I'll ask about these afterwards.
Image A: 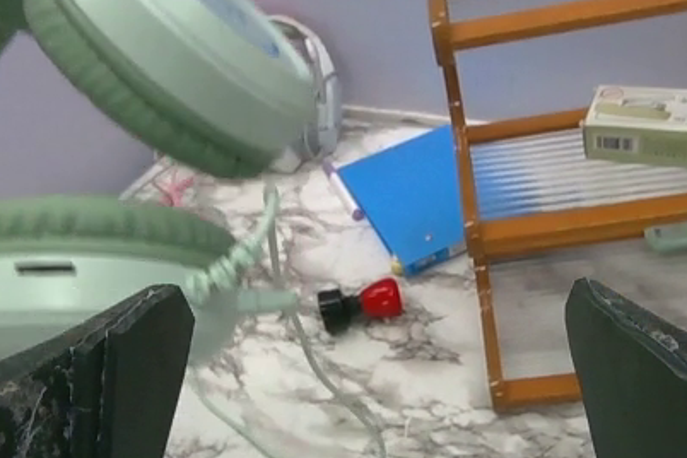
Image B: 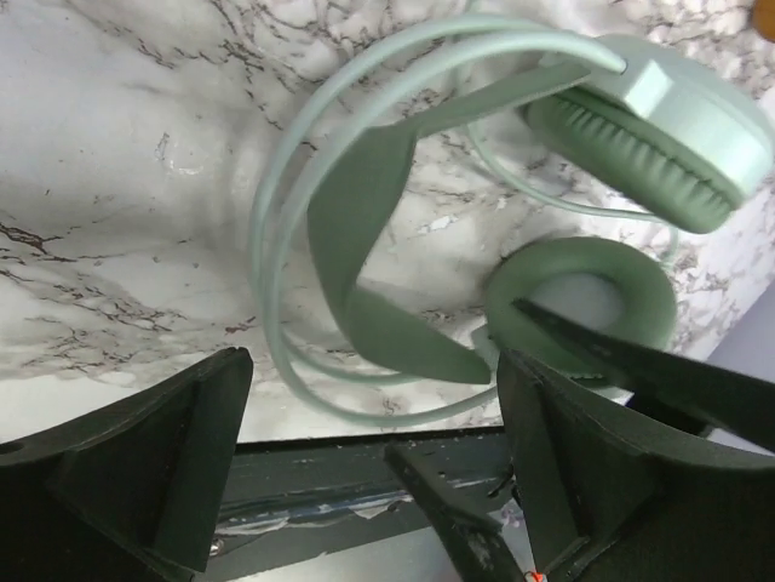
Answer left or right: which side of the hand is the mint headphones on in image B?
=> right
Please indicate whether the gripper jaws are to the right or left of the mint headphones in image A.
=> right
